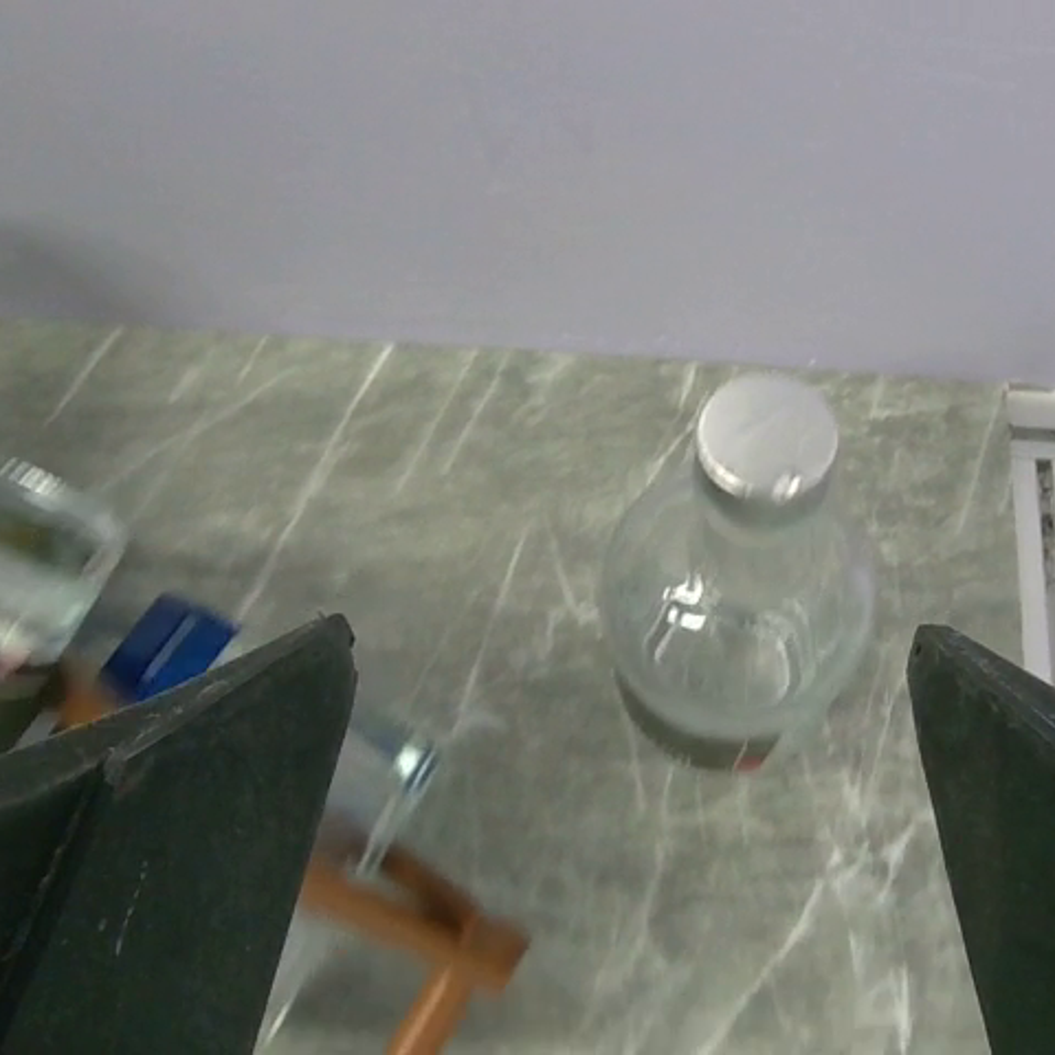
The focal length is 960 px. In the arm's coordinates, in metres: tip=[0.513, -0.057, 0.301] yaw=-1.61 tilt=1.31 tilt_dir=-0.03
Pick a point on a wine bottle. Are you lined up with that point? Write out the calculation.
Wine bottle: at (741, 583)
Spot straight below the gripper: (662, 849)
Gap right in the picture ≈ 0.027 m
Gap up in the picture ≈ 0.056 m
Picture right, in the arm's axes = (cos(yaw), sin(yaw)) = (cos(-1.61), sin(-1.61)) = (-0.039, -0.999)
Picture up, in the arm's axes = (-sin(yaw), cos(yaw)) = (0.999, -0.039)
Move = gap right · picture right + gap up · picture up = 0.027 · (-0.039, -0.999) + 0.056 · (0.999, -0.039) = (0.055, -0.029) m
Goal = tip + move = (0.513, -0.057) + (0.055, -0.029) = (0.568, -0.086) m
Distance to move = √(0.055² + (-0.029)²) = 0.062 m
Lined up (within 0.02 m)? 0.062 ≥ 0.02, so no
